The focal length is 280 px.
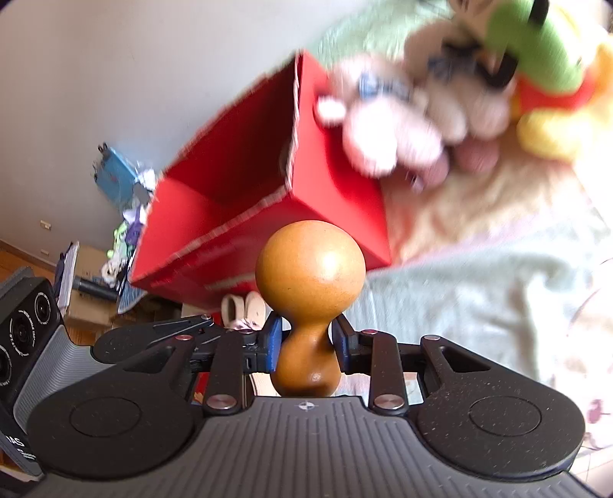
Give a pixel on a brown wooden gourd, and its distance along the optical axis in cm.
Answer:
(309, 268), 10.1 cm

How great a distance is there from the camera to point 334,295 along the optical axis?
103 millimetres

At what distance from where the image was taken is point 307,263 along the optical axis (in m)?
0.102

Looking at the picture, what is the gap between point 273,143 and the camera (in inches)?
13.29

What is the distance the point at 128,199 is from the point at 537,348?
1032 mm

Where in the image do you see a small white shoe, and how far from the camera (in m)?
[256,309], 0.297 m

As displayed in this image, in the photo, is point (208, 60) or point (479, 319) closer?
point (479, 319)

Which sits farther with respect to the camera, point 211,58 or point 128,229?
point 128,229

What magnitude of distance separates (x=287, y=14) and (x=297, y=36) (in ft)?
0.202

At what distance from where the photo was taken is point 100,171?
0.757m

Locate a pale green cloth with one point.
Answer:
(478, 306)

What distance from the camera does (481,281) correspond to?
17.3 cm

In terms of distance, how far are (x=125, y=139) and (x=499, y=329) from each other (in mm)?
951

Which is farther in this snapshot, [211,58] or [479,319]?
[211,58]

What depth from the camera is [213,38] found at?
0.482 m

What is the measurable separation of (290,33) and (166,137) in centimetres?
46.1

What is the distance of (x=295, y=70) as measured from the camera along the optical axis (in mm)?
225

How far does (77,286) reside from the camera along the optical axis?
0.730 meters

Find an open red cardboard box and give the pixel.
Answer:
[245,214]

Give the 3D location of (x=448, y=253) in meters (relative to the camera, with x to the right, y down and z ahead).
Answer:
(0.101, 0.003, 0.189)

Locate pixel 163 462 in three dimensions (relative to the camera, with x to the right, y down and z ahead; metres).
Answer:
(-0.026, 0.038, 0.035)
